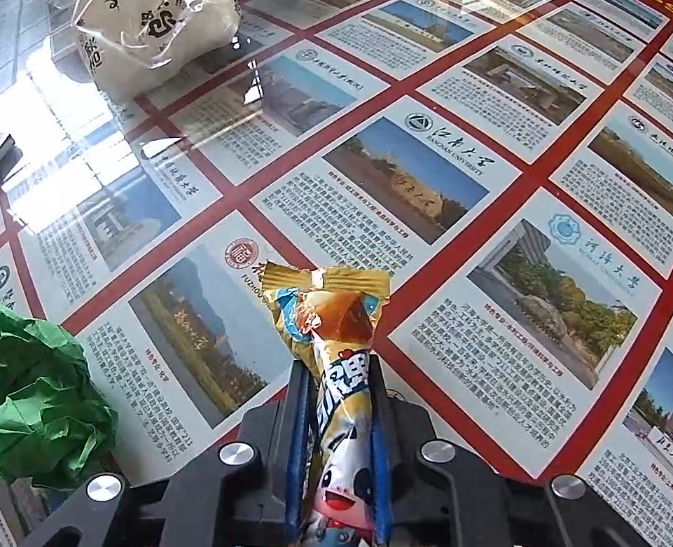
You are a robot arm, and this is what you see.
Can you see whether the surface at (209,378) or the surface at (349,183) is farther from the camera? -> The surface at (349,183).
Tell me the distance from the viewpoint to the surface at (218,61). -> 9.1 inches.
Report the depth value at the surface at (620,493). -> 4.3 inches.
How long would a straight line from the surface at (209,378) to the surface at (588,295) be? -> 5.7 inches.
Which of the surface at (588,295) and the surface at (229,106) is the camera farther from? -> The surface at (229,106).
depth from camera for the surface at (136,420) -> 5.3 inches.
